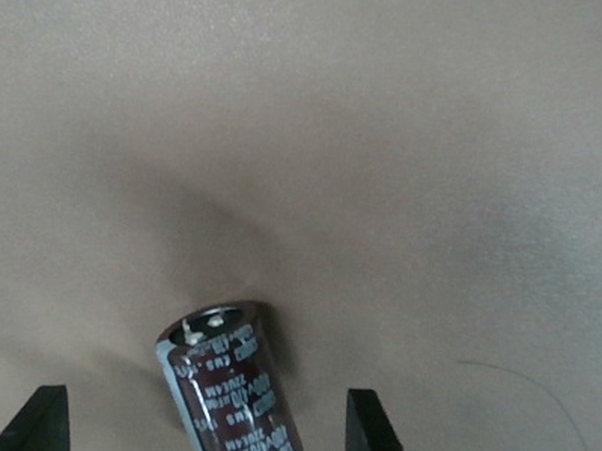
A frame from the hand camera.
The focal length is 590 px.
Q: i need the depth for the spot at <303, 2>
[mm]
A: 154
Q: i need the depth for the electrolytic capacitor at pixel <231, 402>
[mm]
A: 152
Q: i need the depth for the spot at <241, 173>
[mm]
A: 165
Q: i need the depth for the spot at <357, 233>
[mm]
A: 171
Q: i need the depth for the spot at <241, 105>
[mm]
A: 160
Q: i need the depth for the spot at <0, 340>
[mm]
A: 173
